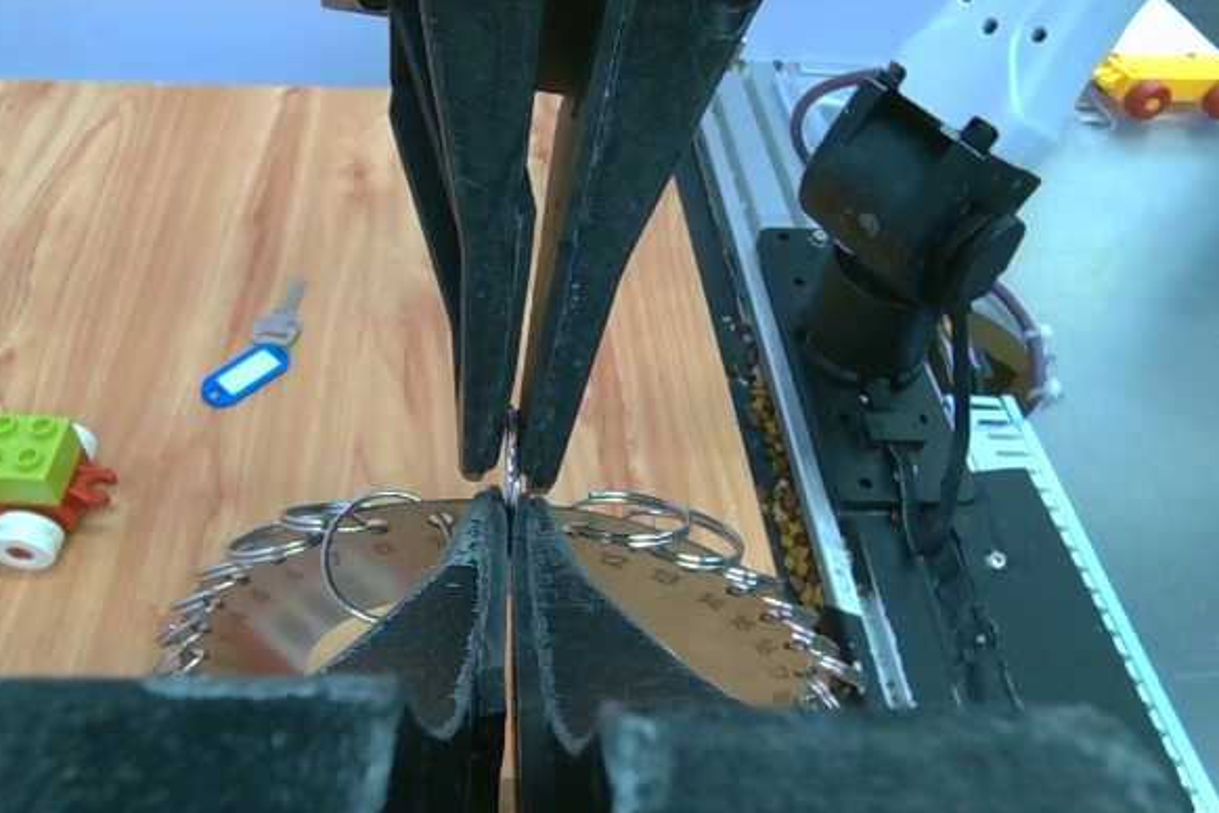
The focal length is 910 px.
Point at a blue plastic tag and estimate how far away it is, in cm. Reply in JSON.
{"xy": [260, 365], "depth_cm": 45.8}
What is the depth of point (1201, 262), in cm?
56.5
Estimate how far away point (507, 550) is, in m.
0.12
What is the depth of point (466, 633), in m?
0.09
